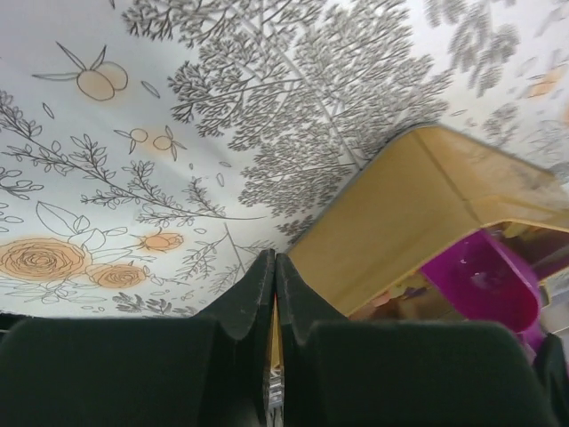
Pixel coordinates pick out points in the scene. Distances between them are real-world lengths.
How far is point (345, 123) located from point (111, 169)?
98mm

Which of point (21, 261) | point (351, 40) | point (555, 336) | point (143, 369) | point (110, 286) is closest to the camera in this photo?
point (143, 369)

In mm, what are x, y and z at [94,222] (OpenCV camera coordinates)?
(-82, 3, 156)

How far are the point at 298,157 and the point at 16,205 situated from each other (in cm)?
11.7

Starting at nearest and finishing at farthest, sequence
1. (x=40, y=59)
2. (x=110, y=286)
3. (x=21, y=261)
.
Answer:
(x=40, y=59) → (x=21, y=261) → (x=110, y=286)

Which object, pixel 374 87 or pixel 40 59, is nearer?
pixel 40 59

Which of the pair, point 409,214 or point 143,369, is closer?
point 143,369

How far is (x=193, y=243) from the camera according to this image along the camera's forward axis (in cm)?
19.2

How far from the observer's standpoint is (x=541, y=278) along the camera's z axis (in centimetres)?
28.2

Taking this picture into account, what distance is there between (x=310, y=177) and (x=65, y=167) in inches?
4.16

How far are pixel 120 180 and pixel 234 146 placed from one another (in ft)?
0.16

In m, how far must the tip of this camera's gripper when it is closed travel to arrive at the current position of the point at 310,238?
0.07

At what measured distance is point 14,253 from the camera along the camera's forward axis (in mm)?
158

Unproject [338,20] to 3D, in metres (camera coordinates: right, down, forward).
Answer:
(0.020, -0.063, 0.112)

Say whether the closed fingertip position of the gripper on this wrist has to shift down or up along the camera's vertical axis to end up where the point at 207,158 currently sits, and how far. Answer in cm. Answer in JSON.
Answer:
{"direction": "up", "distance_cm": 4.2}

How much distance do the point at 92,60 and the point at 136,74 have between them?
0.040 feet

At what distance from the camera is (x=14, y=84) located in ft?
0.33

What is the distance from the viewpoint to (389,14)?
0.12 metres

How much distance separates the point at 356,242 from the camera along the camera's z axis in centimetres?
17.9

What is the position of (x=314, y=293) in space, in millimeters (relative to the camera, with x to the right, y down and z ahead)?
(10, 21, 97)

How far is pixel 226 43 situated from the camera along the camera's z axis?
108 millimetres

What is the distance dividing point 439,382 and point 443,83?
149mm

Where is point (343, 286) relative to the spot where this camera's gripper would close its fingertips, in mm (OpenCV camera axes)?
(36, 19, 33)

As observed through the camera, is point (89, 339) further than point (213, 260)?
No

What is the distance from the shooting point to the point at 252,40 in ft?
0.36

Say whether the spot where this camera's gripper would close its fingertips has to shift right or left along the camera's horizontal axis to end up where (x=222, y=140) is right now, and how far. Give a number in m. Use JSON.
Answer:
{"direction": "left", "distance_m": 0.020}

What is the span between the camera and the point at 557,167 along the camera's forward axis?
24.4 centimetres
